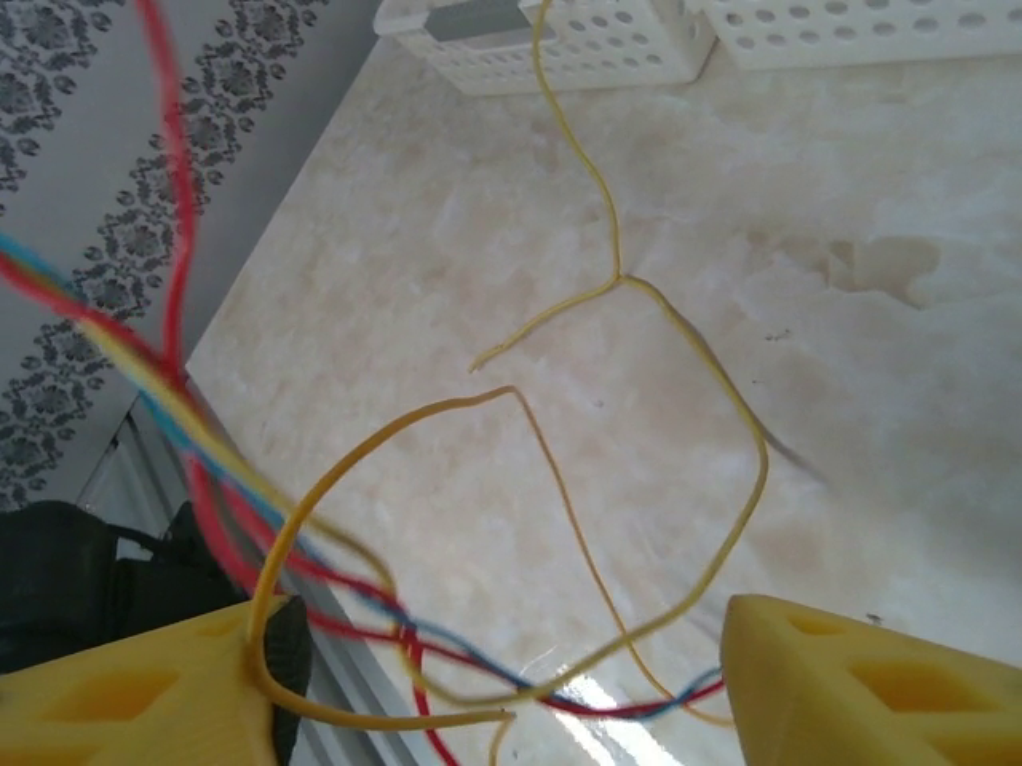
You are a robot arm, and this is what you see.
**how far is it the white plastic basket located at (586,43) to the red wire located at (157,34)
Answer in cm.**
42.6

